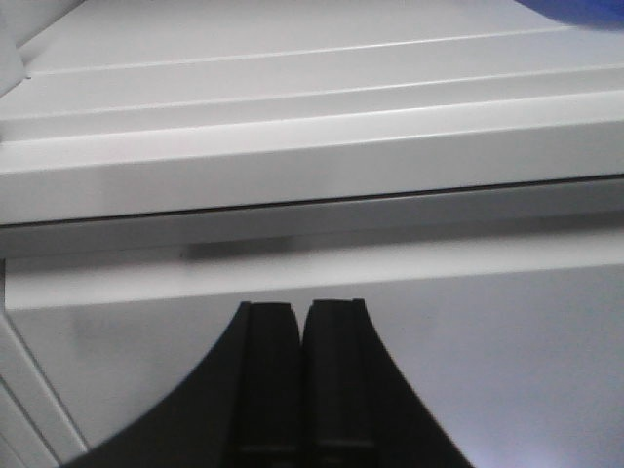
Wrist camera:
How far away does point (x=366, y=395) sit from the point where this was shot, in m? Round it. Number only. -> 0.08
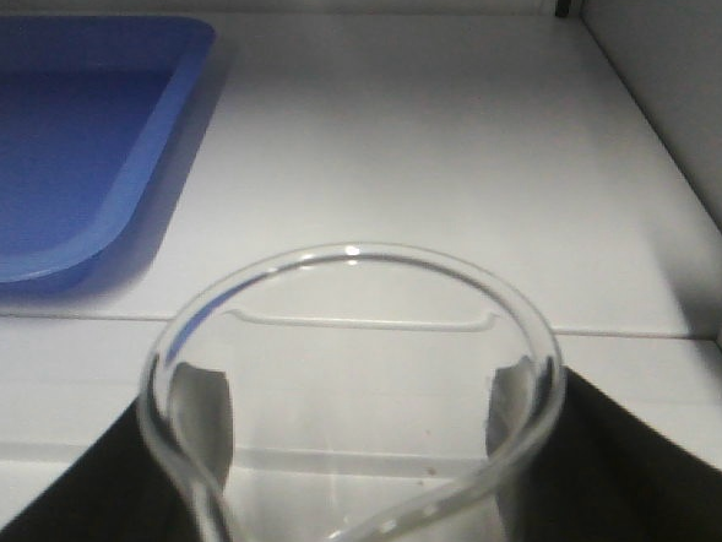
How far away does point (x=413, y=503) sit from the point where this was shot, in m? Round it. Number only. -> 0.18
